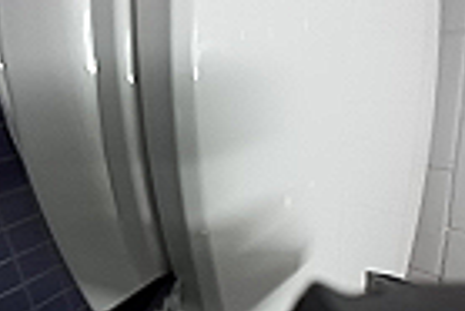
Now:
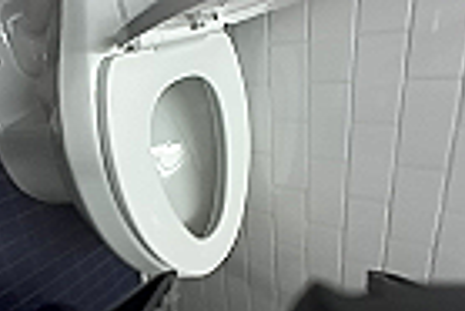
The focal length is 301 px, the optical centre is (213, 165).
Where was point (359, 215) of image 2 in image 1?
out of view
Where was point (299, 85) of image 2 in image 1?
out of view
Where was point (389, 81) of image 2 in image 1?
out of view
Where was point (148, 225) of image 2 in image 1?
out of view
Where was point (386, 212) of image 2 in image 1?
out of view
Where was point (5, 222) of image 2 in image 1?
[25, 250]
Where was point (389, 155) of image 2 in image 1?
out of view
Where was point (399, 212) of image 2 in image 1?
out of view
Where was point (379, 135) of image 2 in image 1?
out of view
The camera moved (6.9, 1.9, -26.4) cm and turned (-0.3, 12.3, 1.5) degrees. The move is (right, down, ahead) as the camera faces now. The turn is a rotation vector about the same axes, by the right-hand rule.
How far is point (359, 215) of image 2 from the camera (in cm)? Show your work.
Match in image 1: out of view, so can't triangulate
Estimated depth ~ 60.1 cm
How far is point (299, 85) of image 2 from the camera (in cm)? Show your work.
Match in image 1: out of view, so can't triangulate
Estimated depth ~ 58.5 cm
